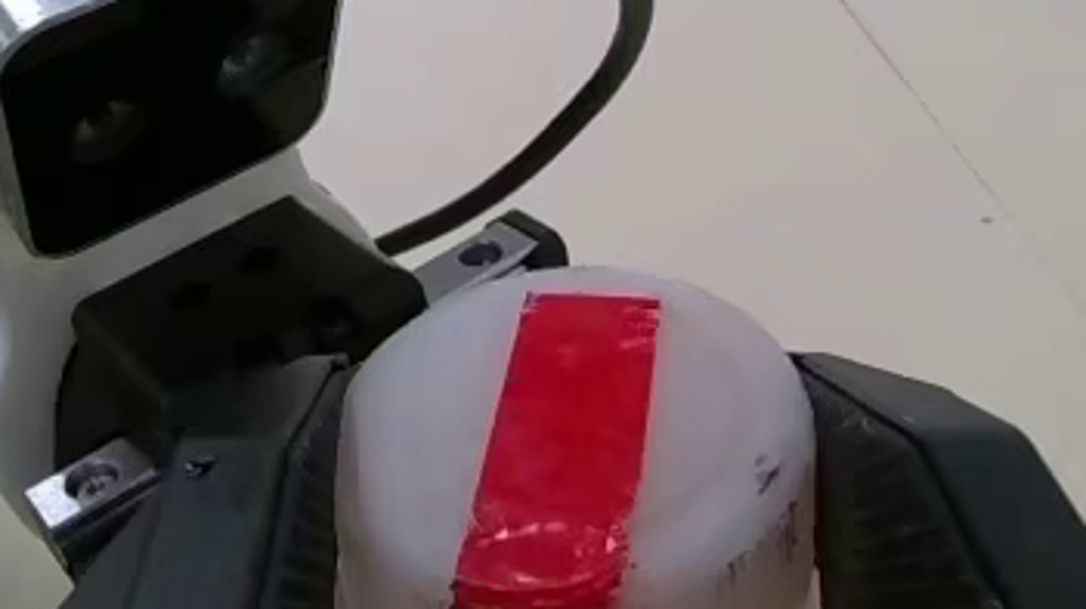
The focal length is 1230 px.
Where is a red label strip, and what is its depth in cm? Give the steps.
Pixel: (543, 554)
Opposite edges: (475, 497), (629, 515)
Size in pixels = sqrt((629 - 475)**2 + (515 - 497)**2) = 155 px
True size ~ 1.1 cm
Depth = focal length * true size / size in pixels = 1230 * 1.1 / 155 = 8.7 cm
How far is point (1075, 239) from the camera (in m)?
0.395
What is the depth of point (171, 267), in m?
0.158
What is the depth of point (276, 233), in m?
0.161
